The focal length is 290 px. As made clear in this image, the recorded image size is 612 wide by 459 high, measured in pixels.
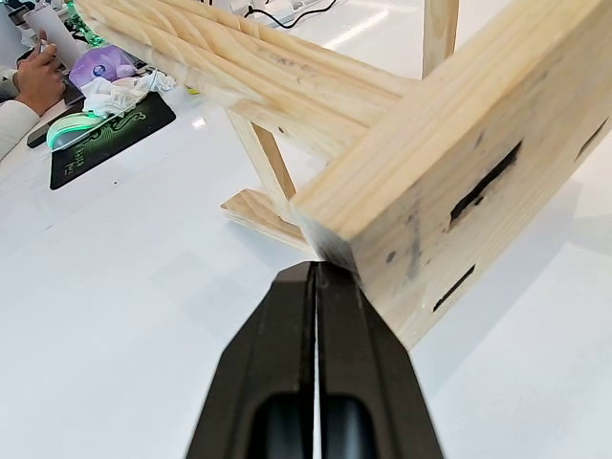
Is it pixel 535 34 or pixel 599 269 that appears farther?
pixel 599 269

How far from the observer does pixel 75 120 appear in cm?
57.0

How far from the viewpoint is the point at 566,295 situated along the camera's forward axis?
7.49 inches

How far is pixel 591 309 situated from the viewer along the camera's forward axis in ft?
0.60

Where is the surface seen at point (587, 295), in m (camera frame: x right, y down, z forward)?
(0.178, 0.029, 0.186)

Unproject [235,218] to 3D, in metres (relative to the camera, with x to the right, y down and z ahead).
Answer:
(-0.081, -0.034, 0.305)

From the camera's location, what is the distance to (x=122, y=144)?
1.706 ft

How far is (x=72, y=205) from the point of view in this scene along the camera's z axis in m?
0.44

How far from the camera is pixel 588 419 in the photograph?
15.1cm

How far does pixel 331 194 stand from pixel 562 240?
224mm

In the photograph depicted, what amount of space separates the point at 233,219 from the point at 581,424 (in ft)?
1.01

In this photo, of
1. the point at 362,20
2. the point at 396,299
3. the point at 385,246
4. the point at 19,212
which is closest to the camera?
the point at 385,246

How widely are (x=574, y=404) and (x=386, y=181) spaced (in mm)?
182

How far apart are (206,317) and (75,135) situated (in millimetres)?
564

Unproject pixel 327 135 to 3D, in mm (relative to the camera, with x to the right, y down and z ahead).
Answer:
(6, -43, 107)

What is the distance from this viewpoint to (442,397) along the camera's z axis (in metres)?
0.18

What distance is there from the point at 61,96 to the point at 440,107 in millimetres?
1069

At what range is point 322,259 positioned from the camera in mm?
89

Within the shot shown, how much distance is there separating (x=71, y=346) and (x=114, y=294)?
0.191 feet

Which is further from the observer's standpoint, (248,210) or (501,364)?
(248,210)

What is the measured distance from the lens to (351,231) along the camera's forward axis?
70 mm

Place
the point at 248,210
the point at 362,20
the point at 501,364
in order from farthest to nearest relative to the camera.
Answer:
the point at 362,20, the point at 248,210, the point at 501,364

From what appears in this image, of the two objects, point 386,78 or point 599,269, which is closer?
point 386,78
